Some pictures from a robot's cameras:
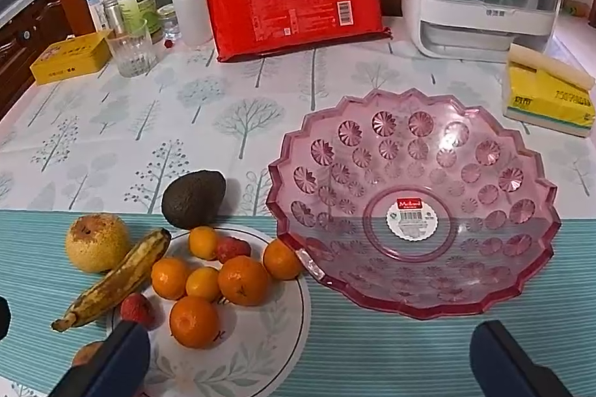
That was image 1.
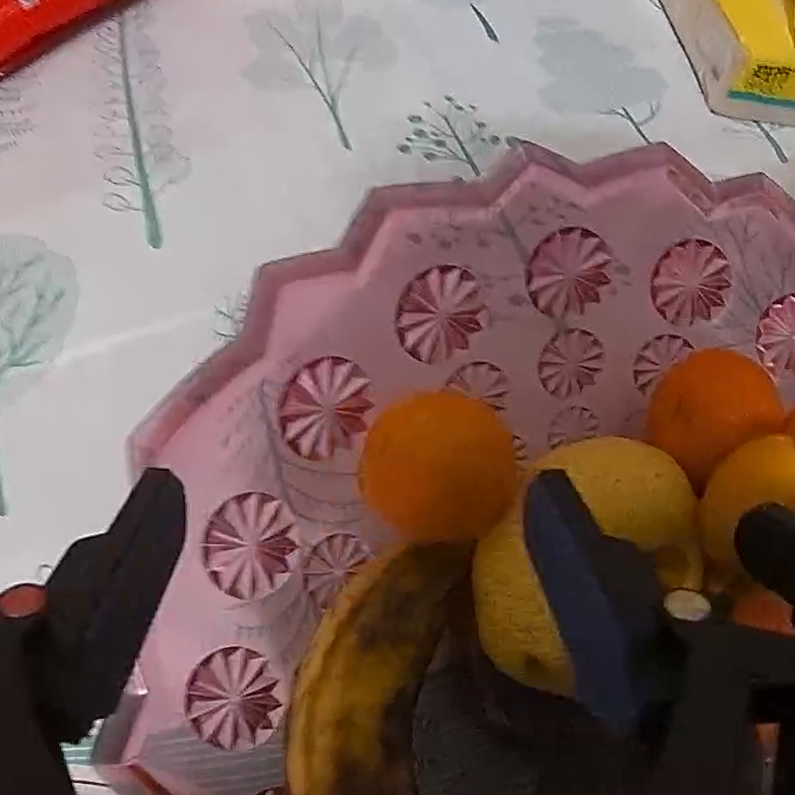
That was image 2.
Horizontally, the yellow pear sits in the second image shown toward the right.
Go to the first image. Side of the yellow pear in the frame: left.
